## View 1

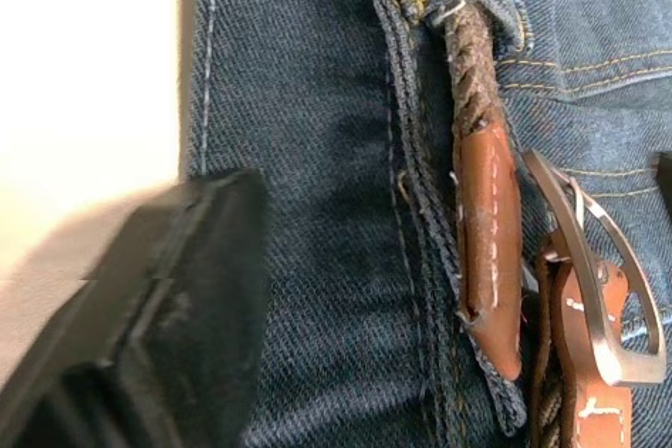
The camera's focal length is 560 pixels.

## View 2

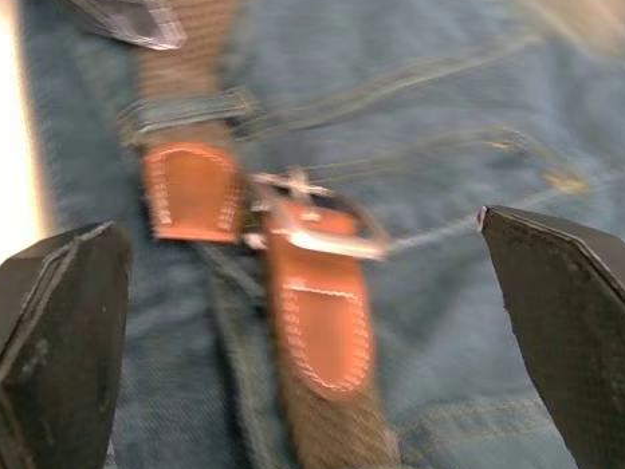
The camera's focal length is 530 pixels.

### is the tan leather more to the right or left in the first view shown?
right

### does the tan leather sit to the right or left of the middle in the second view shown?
left

